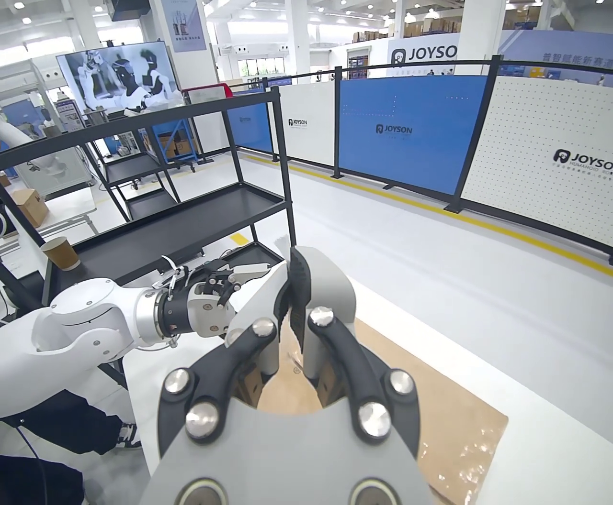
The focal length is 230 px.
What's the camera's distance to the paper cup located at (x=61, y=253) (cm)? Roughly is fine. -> Estimated at 61cm.
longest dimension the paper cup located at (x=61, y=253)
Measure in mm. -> Around 96mm, longest side.
